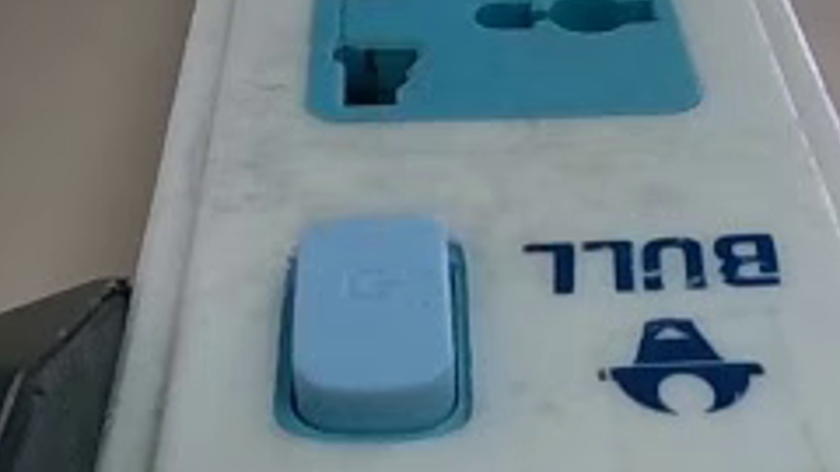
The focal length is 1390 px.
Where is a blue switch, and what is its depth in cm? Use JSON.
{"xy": [372, 326], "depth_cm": 9.0}
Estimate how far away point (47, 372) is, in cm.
8.5
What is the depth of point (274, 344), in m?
0.094
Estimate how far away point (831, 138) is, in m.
0.112
